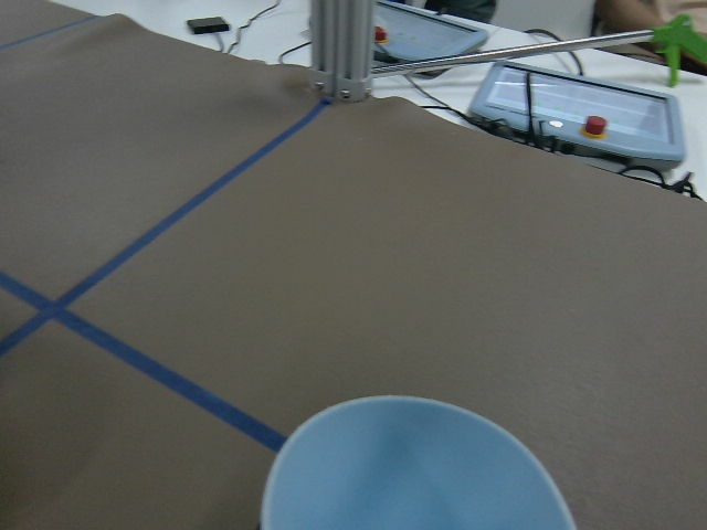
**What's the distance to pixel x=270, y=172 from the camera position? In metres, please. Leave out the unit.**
0.462

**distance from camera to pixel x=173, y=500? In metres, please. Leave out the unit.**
0.249

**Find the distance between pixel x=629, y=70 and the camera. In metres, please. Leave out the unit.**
0.982

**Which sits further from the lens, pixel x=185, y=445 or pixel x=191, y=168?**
pixel x=191, y=168

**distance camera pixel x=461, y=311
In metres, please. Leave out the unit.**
0.353

